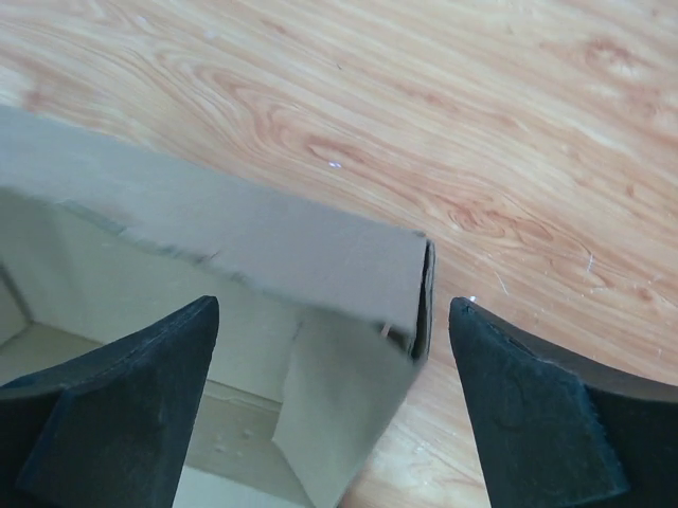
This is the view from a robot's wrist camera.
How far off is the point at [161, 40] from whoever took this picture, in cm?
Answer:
about 36.1 centimetres
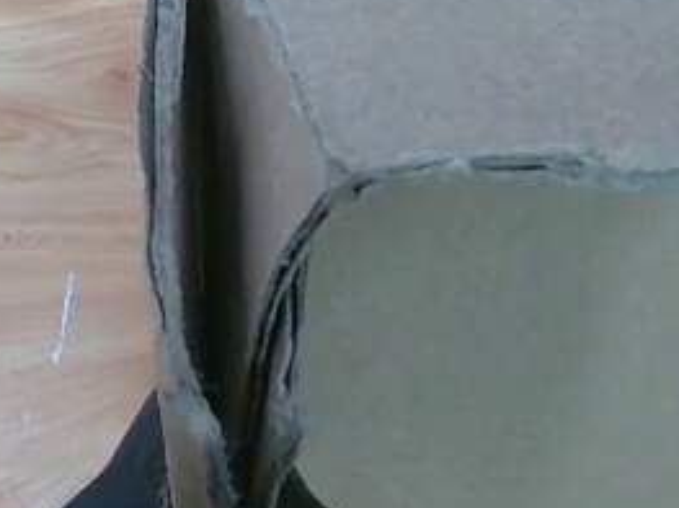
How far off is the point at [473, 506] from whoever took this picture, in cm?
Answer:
about 20.5 centimetres
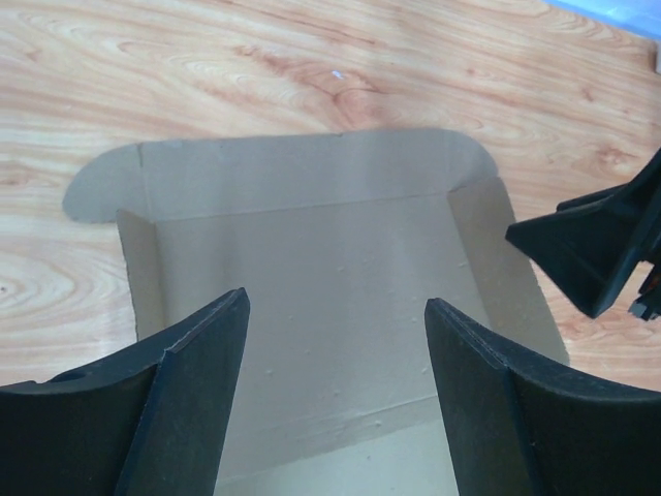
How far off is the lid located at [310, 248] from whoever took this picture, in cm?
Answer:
about 33.3 centimetres
